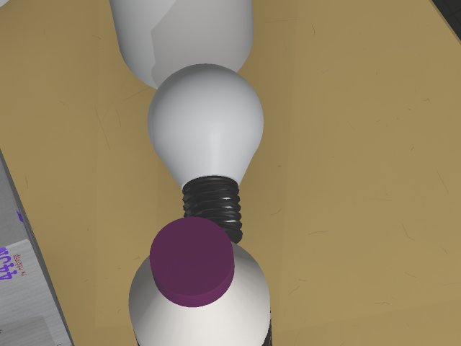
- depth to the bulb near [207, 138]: 76.0 cm
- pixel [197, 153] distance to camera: 76.1 cm
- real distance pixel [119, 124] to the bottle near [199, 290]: 21.9 cm
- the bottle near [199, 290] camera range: 61.1 cm
